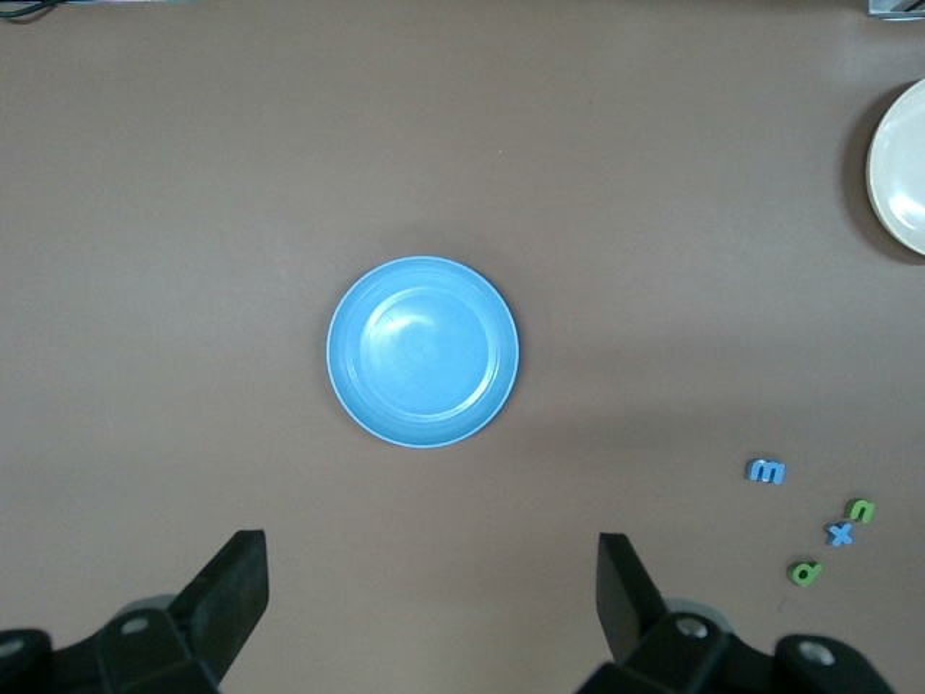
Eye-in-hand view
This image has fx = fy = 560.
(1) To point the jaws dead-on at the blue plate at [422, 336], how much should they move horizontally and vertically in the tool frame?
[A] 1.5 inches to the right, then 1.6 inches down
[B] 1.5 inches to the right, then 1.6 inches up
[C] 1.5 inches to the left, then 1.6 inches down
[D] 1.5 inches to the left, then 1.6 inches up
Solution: D
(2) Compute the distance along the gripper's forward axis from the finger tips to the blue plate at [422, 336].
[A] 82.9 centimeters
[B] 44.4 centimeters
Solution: B
